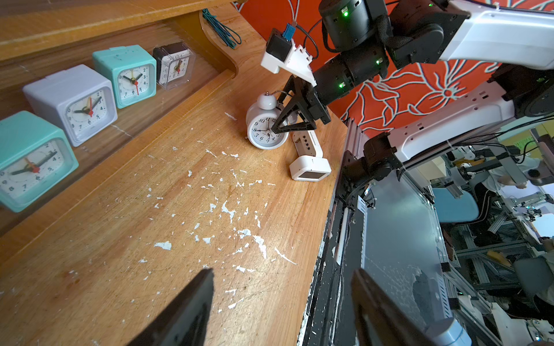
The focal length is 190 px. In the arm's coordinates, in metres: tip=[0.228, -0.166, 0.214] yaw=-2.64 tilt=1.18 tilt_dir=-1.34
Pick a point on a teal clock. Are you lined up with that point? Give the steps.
Teal clock: at (125, 65)
Going straight down, the gripper lands at: (187, 300)
Offset right in the image ≈ -0.148 m
Offset up in the image ≈ 0.215 m
Image right, in the arm's axes = (cos(yaw), sin(yaw)) = (cos(-2.64), sin(-2.64)) = (-0.877, -0.481)
Image up, in the arm's axes = (-sin(yaw), cos(yaw)) = (0.481, -0.877)
Move = offset right · image right + offset up · image up = -0.148 · (-0.877, -0.481) + 0.215 · (0.481, -0.877) = (0.233, -0.117) m
New position = tip + move = (0.228, -0.166) + (0.233, -0.117) = (0.461, -0.283) m
Distance to move = √(0.233² + (-0.117)²) = 0.261 m
Lined up (within 0.02 m)? 0.261 ≥ 0.02, so no
